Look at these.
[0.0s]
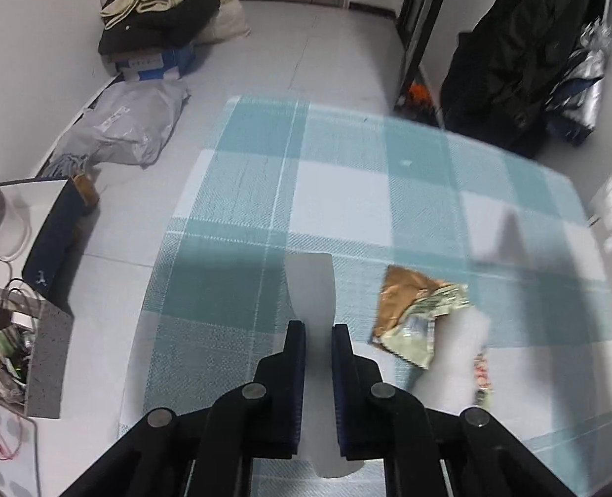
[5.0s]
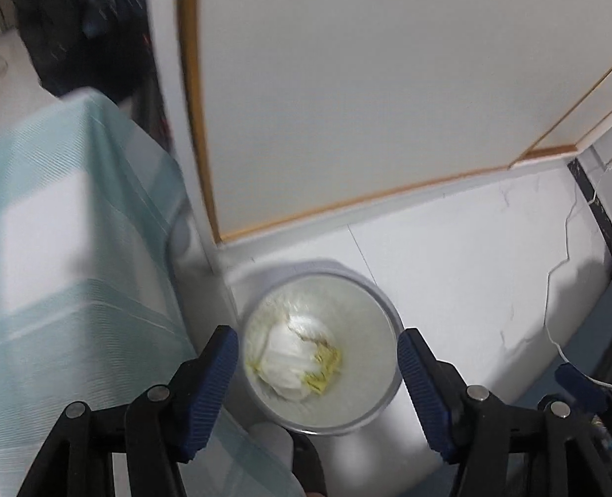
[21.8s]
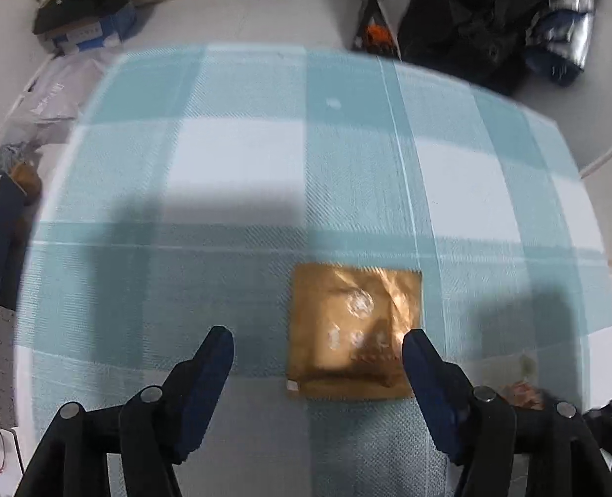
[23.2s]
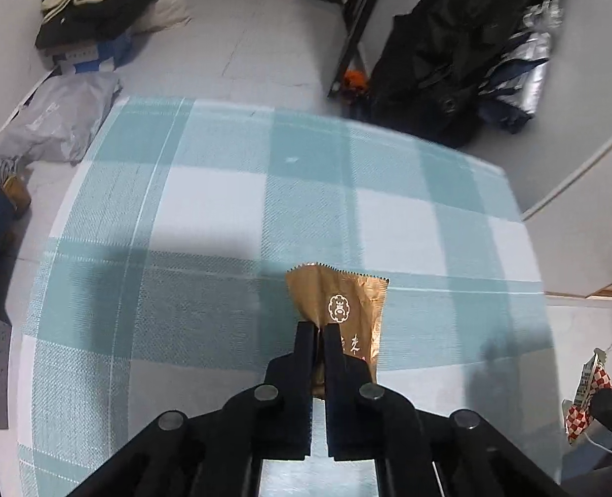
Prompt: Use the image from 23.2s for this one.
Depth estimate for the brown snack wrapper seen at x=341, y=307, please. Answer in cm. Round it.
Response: The brown snack wrapper seen at x=341, y=307 is at a depth of 13 cm.

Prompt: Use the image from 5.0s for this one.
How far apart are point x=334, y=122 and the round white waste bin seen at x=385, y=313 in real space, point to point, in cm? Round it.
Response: The distance separating point x=334, y=122 and the round white waste bin seen at x=385, y=313 is roughly 24 cm.

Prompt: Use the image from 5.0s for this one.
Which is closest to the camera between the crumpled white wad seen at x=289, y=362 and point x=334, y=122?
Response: The nearer to the camera, of the crumpled white wad seen at x=289, y=362 and point x=334, y=122, is point x=334, y=122.

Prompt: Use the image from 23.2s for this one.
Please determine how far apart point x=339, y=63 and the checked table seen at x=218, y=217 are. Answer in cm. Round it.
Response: The checked table seen at x=218, y=217 lies at a distance from point x=339, y=63 of about 90 cm.

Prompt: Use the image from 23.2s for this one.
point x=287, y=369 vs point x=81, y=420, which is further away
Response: When point x=287, y=369 and point x=81, y=420 are compared by camera distance, the farther is point x=81, y=420.

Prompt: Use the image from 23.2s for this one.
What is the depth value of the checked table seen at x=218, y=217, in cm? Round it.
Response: From where the picture was taken, the checked table seen at x=218, y=217 is about 20 cm away.

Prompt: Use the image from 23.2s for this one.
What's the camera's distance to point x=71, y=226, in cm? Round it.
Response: Point x=71, y=226 lies at roughly 17 cm from the camera.

